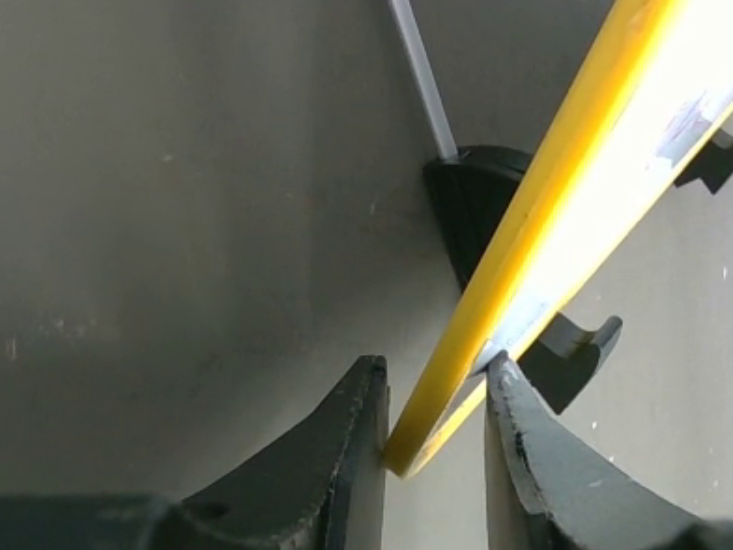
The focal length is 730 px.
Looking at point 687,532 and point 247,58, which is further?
point 247,58

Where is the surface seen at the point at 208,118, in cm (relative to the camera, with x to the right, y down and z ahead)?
(-2.9, -2.9, 13.8)

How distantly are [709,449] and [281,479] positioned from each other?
32.4cm

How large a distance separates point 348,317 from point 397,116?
5.0 centimetres

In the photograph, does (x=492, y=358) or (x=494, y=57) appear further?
(x=494, y=57)

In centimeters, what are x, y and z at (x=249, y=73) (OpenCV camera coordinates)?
(-2.3, -3.9, 14.5)

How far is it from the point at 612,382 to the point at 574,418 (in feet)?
0.100

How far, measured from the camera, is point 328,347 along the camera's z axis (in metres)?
0.161

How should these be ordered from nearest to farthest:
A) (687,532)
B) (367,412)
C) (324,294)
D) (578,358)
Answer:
(687,532)
(367,412)
(324,294)
(578,358)

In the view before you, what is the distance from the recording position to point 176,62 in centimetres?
13.3

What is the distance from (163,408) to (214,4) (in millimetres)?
75

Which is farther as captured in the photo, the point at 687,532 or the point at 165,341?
the point at 165,341

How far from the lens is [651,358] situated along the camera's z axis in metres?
0.292

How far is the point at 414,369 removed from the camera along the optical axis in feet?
0.602

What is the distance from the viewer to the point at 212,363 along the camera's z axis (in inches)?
5.50

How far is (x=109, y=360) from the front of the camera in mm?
125

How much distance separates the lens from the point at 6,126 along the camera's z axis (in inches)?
4.43

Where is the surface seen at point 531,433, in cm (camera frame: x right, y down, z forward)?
(2.3, 2.2, 10.0)

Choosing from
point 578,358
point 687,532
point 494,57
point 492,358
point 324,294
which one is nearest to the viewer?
point 687,532

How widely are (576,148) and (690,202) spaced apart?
0.261m

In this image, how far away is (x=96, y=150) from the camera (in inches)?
4.83

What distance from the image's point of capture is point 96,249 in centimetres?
12.3

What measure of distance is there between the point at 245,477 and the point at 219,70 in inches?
3.24
